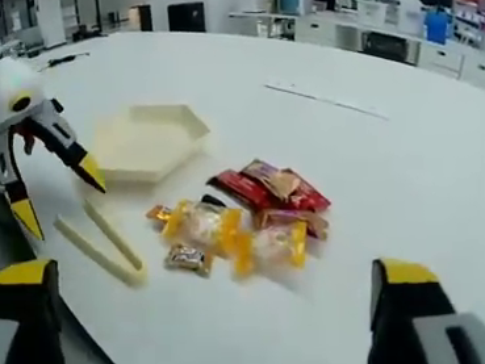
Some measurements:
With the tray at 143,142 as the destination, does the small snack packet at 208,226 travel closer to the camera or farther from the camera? farther
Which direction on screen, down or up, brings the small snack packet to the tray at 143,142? up
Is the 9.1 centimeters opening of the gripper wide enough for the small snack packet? yep
